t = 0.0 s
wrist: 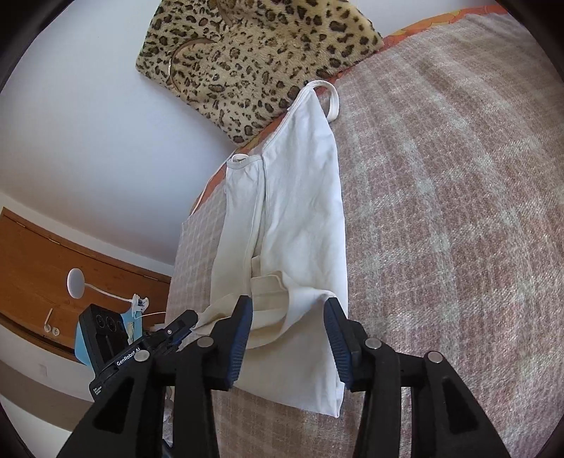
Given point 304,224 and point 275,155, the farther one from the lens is point 275,155.
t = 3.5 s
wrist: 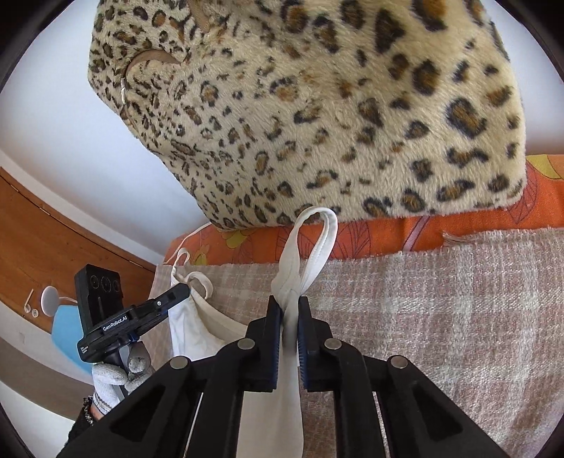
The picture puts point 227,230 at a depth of 0.298m.
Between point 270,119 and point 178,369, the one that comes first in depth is point 178,369.
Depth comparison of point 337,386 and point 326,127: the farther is point 326,127.
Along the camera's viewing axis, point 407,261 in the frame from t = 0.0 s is 0.114m out.
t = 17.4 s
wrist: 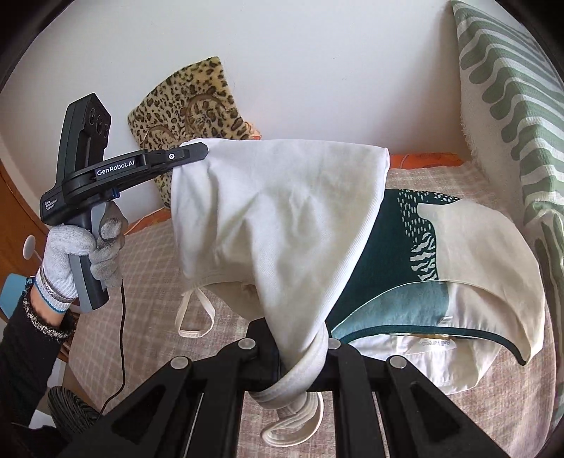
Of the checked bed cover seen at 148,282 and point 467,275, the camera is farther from the checked bed cover seen at 148,282.
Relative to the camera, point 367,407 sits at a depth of 0.045m.
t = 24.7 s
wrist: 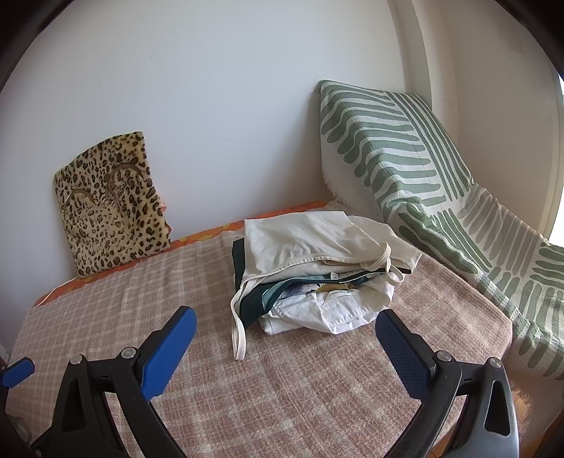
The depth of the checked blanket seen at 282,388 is 0.206m.
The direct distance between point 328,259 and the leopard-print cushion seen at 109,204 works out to 0.589m.
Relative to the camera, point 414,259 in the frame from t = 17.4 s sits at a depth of 0.183m.
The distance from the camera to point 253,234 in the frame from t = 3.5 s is 0.260m.
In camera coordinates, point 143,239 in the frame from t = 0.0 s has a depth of 1.202m.
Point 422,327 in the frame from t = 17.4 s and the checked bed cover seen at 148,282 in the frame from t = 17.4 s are 0.493m apart.
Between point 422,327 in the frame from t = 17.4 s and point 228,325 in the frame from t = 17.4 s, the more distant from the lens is point 228,325 in the frame from t = 17.4 s.
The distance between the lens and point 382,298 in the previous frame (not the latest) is 0.176m.
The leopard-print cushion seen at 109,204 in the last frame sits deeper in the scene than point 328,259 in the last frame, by 0.156m.
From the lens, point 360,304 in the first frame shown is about 0.130m away.
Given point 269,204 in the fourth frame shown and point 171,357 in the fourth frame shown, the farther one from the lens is point 269,204 in the fourth frame shown.
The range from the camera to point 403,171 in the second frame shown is 0.109m.
